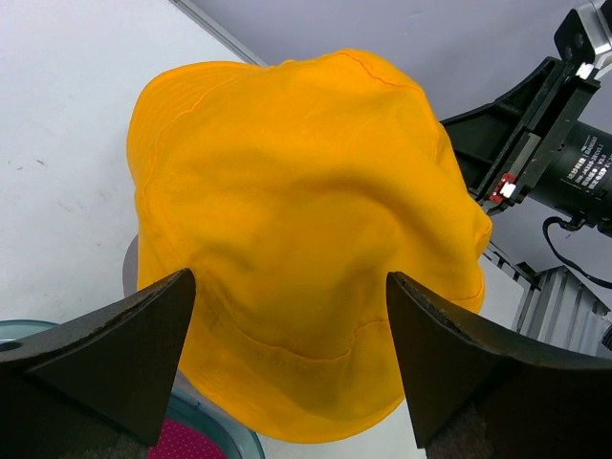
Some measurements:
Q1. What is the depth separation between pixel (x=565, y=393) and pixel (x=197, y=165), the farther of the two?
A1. It's 10.7 centimeters deeper.

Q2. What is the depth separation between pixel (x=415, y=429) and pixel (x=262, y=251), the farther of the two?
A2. It's 4.1 centimeters deeper.

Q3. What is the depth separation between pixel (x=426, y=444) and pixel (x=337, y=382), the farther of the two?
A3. It's 7.2 centimeters deeper.

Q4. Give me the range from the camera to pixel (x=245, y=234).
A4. It's 15.1 centimeters away.

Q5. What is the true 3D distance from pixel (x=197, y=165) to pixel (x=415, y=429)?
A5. 12.4 centimeters or so.

